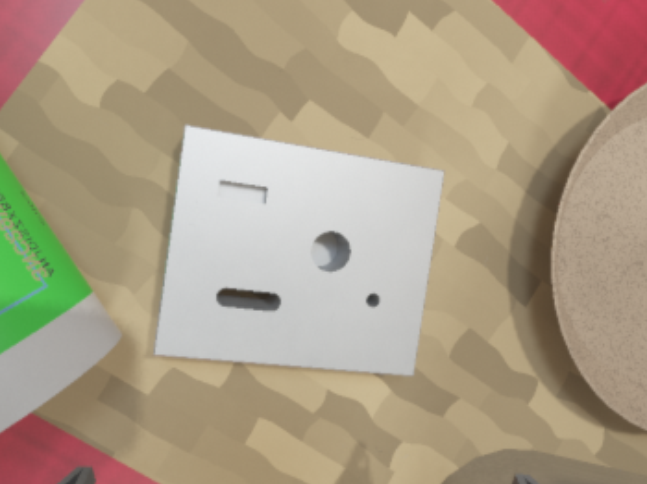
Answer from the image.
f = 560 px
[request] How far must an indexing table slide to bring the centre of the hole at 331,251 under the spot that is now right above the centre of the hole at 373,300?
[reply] 2.2 centimetres.
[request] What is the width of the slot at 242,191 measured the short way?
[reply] 0.5 centimetres.
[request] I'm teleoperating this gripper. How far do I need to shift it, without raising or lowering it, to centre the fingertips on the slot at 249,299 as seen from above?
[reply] 3.3 centimetres.
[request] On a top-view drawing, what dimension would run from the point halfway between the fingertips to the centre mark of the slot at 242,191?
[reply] 6.6 centimetres.
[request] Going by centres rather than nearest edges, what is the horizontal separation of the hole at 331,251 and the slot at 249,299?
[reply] 3.0 centimetres.
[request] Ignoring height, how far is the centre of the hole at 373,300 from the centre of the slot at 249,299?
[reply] 4.0 centimetres.
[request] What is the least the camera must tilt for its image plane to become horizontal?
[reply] 14°.
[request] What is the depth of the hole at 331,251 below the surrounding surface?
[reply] 1.7 centimetres.
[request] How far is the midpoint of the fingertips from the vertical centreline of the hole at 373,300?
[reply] 4.5 centimetres.
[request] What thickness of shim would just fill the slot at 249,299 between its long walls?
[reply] 0.6 centimetres.
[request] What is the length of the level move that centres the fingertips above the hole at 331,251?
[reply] 5.0 centimetres.
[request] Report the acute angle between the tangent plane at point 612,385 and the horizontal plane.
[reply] 51°.
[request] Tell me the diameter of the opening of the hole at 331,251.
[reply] 1.3 centimetres.
